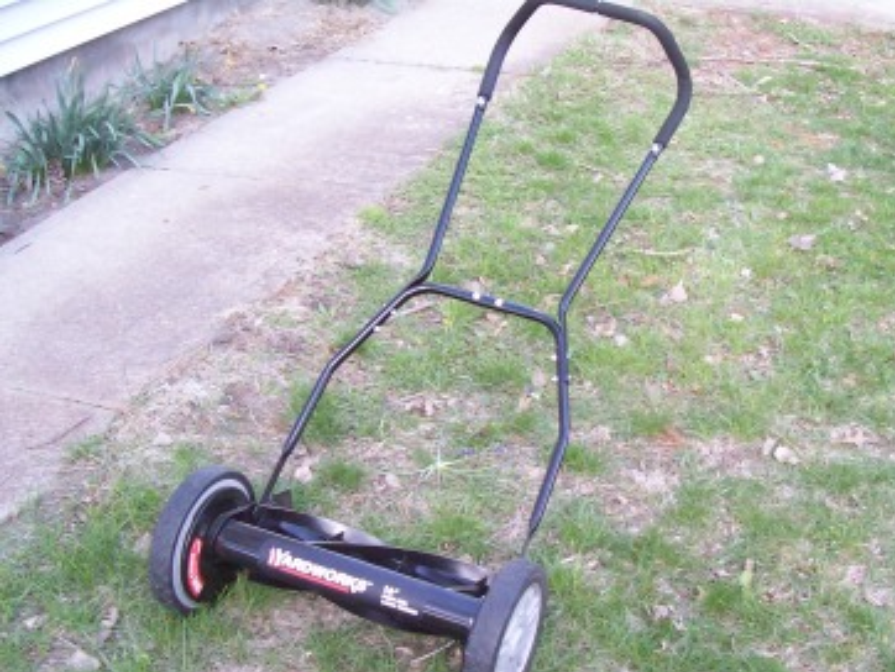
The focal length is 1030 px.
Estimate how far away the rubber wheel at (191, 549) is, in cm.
180.8
